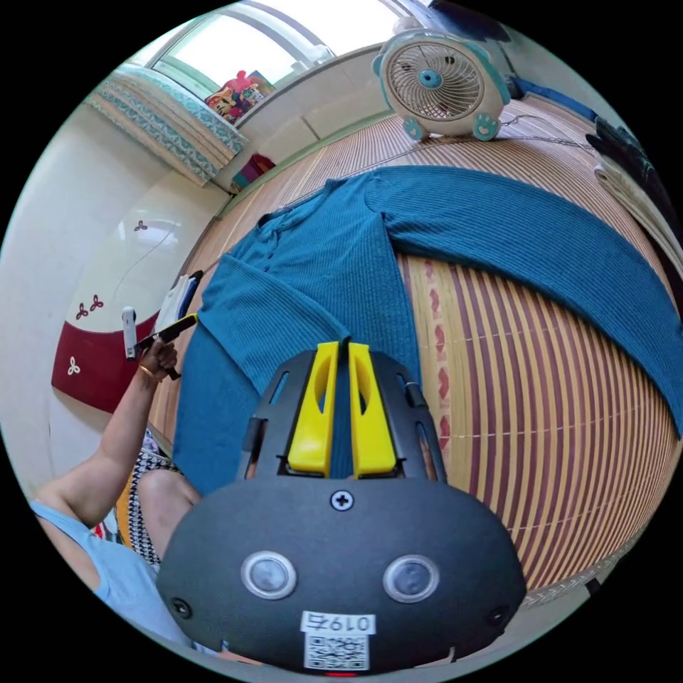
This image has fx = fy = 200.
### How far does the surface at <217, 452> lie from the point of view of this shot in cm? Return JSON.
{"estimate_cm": 31.3}

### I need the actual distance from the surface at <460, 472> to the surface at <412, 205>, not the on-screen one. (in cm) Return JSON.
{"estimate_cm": 33.5}

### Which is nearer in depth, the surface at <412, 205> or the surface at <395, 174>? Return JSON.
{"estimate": "surface at <412, 205>"}

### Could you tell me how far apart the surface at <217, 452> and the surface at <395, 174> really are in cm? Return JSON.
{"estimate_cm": 65.5}

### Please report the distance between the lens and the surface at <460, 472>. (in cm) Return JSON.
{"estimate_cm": 13.1}

